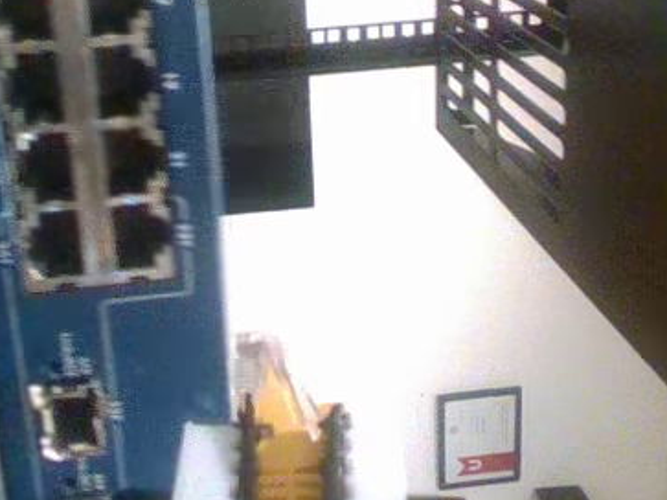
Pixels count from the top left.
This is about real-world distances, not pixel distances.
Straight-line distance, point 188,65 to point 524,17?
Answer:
Approximately 0.338 meters
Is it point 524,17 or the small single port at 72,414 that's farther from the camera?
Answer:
Point 524,17
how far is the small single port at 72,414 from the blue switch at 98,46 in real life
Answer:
Approximately 0.069 meters
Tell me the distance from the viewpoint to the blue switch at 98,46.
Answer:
Approximately 0.186 meters
